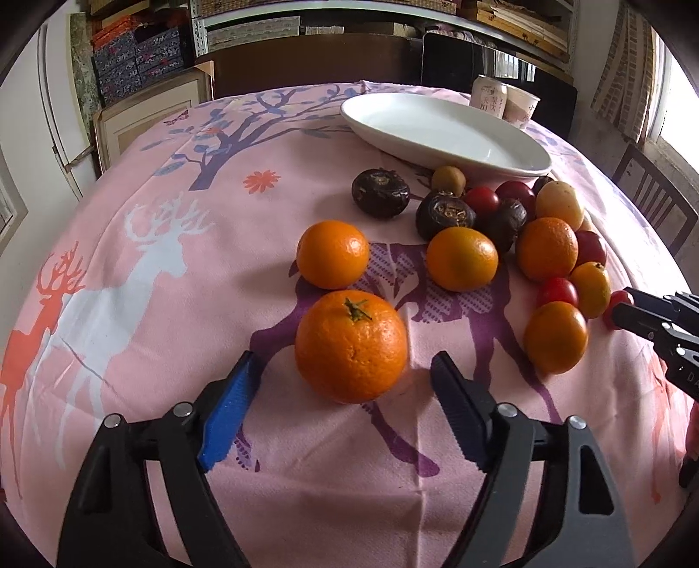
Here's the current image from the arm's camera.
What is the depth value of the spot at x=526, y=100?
Depth: 30.0 cm.

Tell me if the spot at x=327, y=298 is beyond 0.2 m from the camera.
nope

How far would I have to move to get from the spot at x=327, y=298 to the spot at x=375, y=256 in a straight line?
6.9 cm or so.

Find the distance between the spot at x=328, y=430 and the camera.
That's 10.2 cm.

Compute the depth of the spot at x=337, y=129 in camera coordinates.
Roughly 28.2 cm from the viewpoint.

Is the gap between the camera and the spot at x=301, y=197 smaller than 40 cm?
yep

